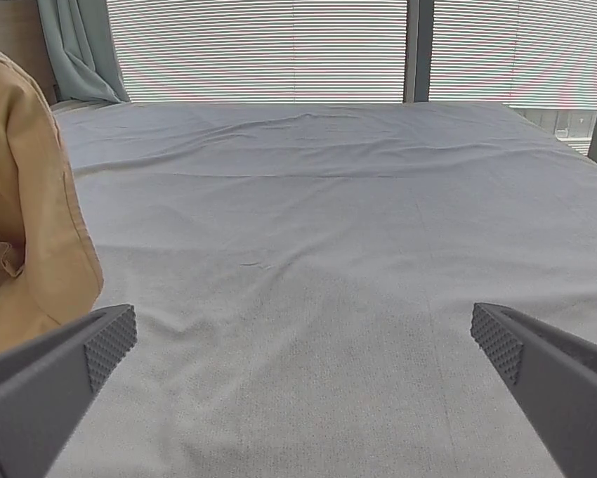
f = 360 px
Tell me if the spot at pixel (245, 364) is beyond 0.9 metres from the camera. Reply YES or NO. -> NO
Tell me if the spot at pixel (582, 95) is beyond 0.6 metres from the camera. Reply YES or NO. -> YES
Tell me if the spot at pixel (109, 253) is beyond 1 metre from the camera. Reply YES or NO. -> NO
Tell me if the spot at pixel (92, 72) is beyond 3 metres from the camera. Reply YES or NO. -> NO
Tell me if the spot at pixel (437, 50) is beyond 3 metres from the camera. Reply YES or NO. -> NO
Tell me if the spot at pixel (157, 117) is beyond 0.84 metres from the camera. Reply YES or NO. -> YES
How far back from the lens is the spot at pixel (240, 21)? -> 1.3 metres
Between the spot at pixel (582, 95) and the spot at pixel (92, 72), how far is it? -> 2.2 metres
